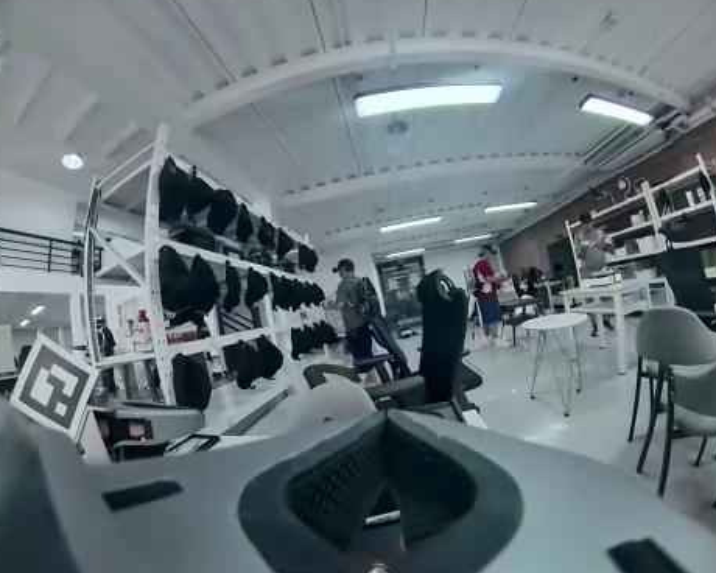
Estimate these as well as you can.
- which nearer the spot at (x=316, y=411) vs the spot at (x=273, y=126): the spot at (x=316, y=411)
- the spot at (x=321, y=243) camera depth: 4.60 m
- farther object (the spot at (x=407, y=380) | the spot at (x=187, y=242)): the spot at (x=187, y=242)
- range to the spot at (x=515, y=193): 3.79 m
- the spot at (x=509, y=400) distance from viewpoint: 1.56 m
